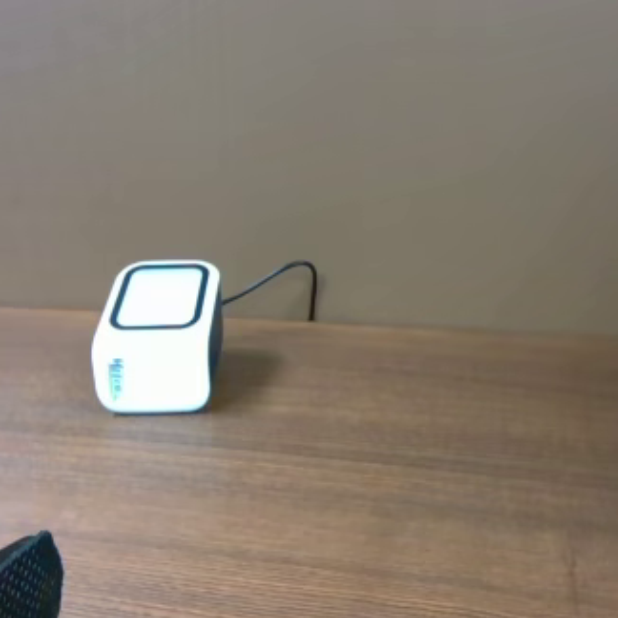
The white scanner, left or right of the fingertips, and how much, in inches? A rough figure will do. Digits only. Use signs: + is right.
-6
